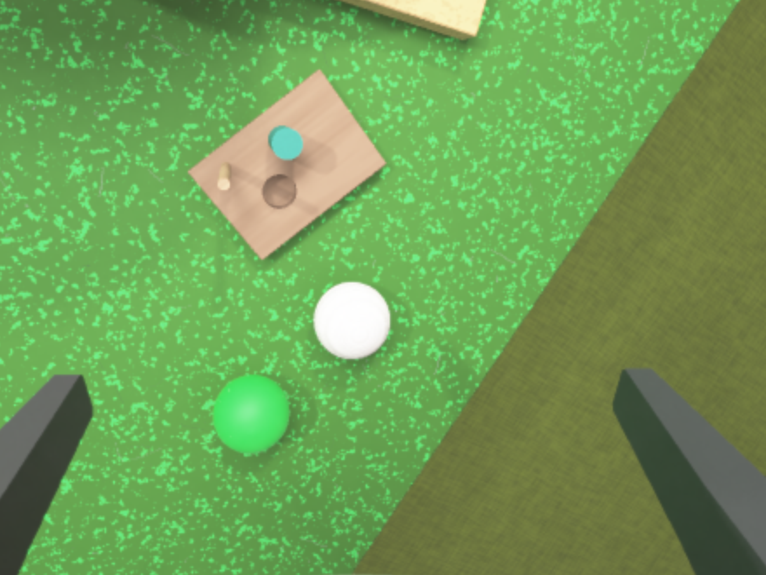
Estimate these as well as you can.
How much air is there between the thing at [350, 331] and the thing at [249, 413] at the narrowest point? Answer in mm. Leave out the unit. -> 33
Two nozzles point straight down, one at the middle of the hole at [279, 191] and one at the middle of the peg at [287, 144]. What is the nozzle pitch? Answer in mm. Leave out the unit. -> 25
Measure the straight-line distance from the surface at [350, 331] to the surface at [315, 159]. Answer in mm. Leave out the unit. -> 87
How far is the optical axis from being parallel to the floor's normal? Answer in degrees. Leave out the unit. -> 23
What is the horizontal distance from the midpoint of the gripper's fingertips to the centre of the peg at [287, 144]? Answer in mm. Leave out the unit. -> 34
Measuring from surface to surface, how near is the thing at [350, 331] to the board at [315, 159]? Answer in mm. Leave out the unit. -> 34
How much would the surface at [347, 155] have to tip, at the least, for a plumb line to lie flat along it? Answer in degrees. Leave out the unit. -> 90
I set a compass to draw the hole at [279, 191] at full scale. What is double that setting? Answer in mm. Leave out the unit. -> 17
